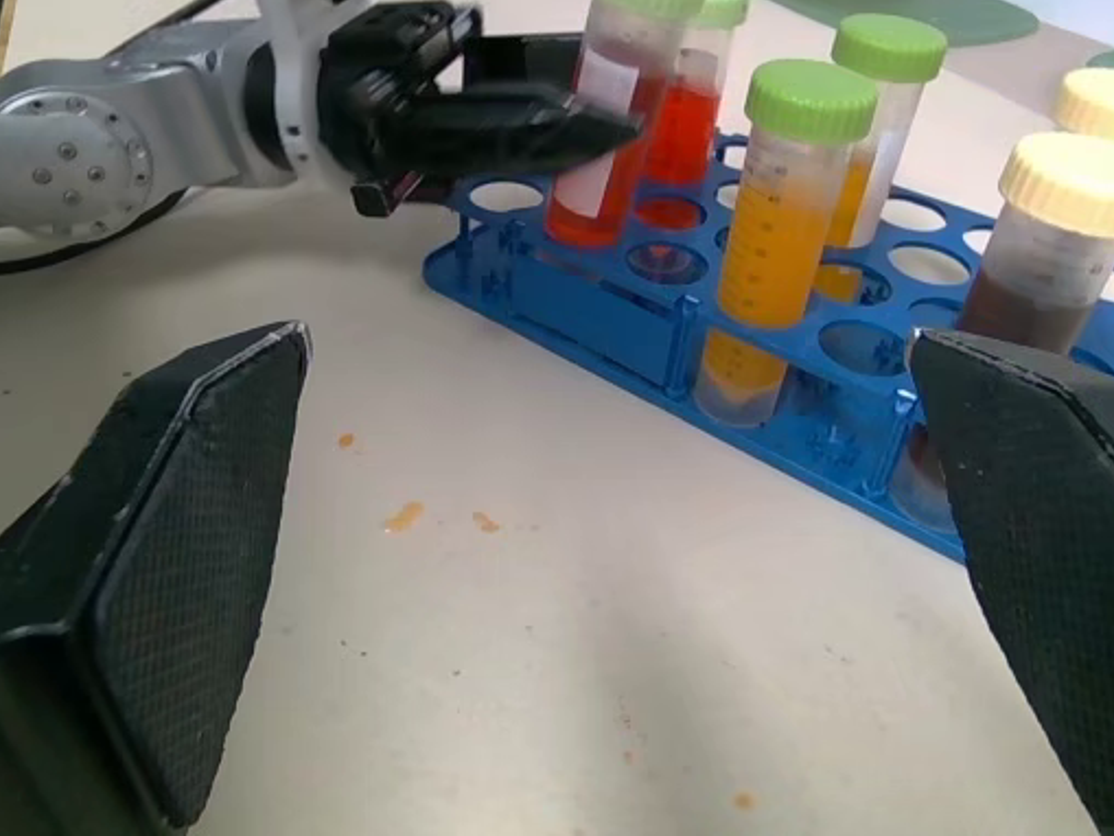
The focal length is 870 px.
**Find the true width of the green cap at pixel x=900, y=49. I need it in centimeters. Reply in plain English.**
To fit around the green cap at pixel x=900, y=49, the fingers should spread 3.2cm.

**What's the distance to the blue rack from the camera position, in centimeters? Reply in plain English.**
Measured from the camera, the blue rack is 28.4cm away.

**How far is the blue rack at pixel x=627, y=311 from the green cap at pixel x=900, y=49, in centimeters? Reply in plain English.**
The real-world distance between the blue rack at pixel x=627, y=311 and the green cap at pixel x=900, y=49 is approximately 11.5cm.

